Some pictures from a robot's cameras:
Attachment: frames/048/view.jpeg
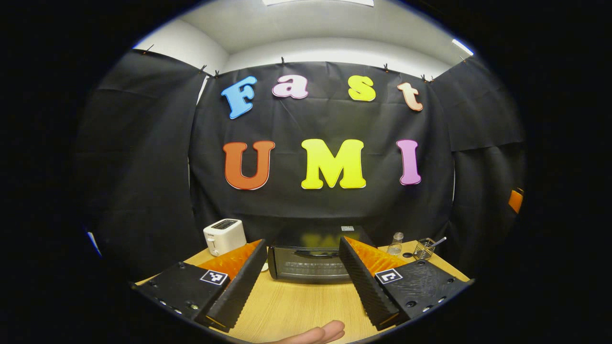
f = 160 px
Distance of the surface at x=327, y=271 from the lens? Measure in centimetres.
40.9
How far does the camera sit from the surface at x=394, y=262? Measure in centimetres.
7.9
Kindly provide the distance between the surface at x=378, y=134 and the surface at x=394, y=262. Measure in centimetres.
81.8
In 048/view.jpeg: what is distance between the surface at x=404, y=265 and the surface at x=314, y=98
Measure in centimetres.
93.0
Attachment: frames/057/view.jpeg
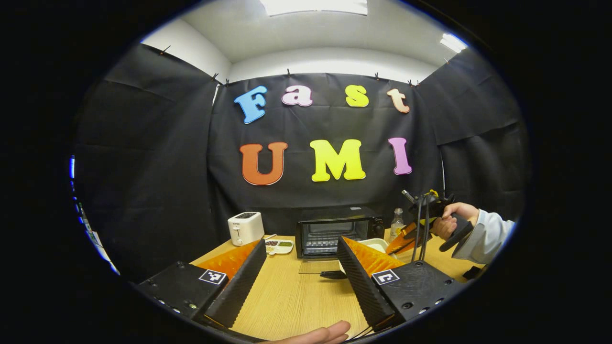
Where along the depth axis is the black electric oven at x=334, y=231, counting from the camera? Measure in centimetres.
68.7
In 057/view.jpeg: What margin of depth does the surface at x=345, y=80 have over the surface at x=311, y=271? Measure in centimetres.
56.2
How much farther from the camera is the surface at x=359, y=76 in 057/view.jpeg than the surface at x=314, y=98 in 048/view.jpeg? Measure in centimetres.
18.7
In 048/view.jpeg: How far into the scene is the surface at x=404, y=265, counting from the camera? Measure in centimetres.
6.6
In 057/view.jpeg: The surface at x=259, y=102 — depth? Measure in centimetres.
96.1
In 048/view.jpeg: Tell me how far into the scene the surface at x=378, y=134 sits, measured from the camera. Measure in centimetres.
74.4
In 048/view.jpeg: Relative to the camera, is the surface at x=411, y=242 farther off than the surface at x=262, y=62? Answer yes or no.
no
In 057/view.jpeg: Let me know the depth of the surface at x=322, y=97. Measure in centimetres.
97.5
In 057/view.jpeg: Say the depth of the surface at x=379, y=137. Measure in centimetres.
90.2
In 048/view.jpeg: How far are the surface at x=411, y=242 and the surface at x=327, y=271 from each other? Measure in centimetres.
53.2
